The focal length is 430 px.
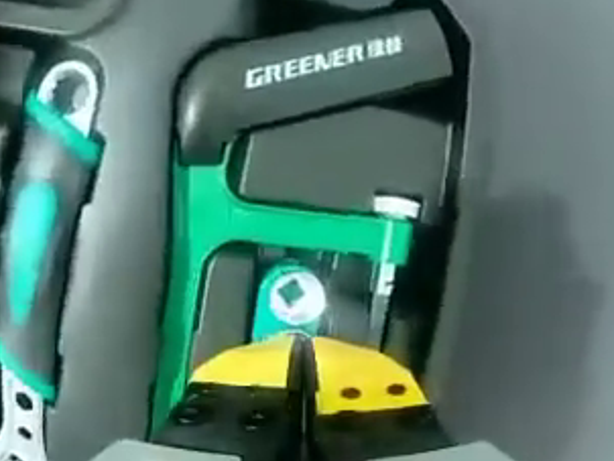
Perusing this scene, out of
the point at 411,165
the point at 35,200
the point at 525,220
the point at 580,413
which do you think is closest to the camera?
the point at 35,200

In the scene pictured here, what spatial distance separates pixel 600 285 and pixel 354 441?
0.178 m

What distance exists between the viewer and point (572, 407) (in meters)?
0.183

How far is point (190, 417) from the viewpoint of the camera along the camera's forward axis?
0.076 meters

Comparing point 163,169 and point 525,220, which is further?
point 525,220

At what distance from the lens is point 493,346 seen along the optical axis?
0.162 metres

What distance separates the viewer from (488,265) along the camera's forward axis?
0.517ft

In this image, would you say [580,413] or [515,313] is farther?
[580,413]

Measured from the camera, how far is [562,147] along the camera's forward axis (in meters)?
0.167

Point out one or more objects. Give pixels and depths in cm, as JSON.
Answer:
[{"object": "green hacksaw", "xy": [316, 72], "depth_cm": 12.6}, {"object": "green socket rail", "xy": [289, 299], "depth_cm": 13.0}, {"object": "teal-grip adjustable wrench", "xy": [41, 224], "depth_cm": 11.5}]

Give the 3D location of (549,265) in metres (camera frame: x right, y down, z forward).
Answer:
(0.106, 0.020, 0.168)

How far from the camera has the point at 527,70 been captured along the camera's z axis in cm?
16.3

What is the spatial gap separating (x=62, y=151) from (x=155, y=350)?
0.067 meters

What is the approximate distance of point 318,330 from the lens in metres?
0.132

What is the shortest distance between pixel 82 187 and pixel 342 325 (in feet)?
0.297

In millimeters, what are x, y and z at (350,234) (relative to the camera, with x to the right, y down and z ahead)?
(14, 1, 134)

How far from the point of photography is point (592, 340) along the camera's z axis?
0.597 ft

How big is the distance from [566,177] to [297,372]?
0.147 metres
